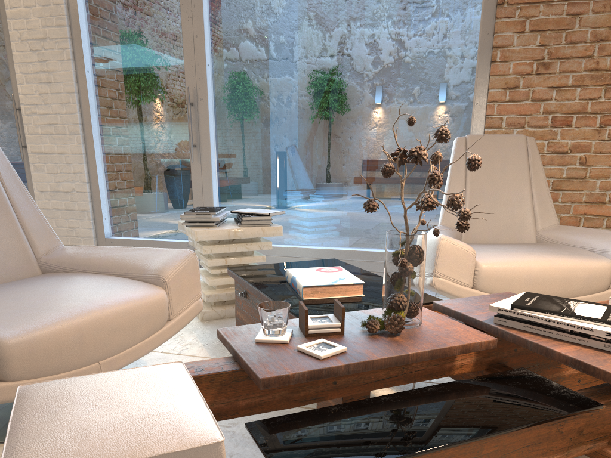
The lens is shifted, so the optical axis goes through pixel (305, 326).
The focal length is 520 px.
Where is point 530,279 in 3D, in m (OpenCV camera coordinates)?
(1.00, -0.21, 2.33)

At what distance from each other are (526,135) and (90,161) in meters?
3.22

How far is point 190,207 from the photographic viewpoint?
4084 mm

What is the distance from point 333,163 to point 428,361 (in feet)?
8.04

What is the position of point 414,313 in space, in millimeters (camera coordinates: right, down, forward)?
(319, -37, 1514)

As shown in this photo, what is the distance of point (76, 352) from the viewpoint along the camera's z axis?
5.18ft

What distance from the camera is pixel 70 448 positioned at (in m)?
0.85

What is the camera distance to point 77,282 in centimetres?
189

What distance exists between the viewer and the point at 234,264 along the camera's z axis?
295 centimetres

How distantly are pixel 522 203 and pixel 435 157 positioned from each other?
5.73 feet

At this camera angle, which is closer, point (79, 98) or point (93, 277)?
point (93, 277)

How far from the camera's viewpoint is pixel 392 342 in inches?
55.9

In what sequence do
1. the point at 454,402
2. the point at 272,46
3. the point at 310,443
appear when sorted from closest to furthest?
the point at 310,443, the point at 454,402, the point at 272,46

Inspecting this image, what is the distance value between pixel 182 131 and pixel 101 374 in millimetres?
3203

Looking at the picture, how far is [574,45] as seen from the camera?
2983 millimetres

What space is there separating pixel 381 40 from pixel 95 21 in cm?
215

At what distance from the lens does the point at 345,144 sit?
3603 millimetres

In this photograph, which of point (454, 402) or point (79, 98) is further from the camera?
point (79, 98)

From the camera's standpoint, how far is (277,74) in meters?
3.60

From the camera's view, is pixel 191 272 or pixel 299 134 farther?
pixel 299 134

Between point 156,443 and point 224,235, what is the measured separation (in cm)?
204

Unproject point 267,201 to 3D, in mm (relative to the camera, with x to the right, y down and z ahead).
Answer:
(-283, -927, 3885)

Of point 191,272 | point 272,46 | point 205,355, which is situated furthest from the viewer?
point 272,46
